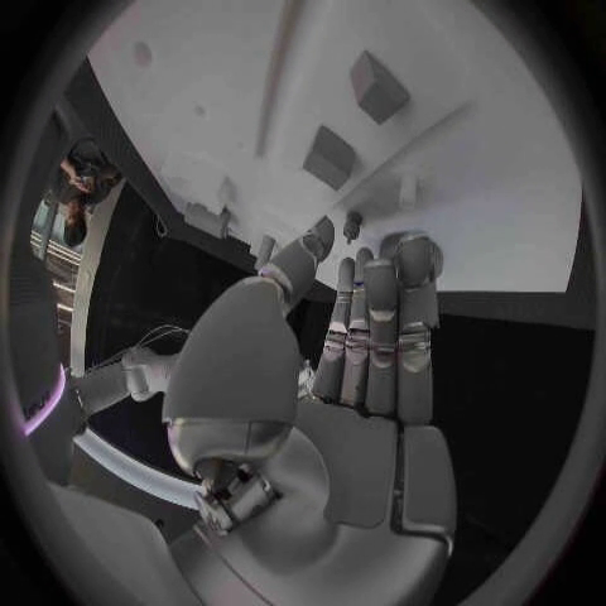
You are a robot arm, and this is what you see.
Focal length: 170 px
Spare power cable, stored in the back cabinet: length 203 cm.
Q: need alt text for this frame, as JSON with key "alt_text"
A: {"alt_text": "Wrist camera view of a grey robotic hand reaching toward a white table with small objects on it"}
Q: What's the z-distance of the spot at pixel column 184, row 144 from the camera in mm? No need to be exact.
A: About 101 mm.
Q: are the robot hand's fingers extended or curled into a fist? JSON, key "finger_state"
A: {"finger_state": "extended"}
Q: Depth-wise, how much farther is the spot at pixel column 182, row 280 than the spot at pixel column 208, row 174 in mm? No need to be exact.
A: About 467 mm.
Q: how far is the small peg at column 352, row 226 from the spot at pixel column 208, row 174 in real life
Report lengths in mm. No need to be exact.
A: About 137 mm.
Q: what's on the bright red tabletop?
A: The tabletop is white, not red, and it has a couple of grey blocks and some smaller items on it.
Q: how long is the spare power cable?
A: The spare power cable is 203 cm long.
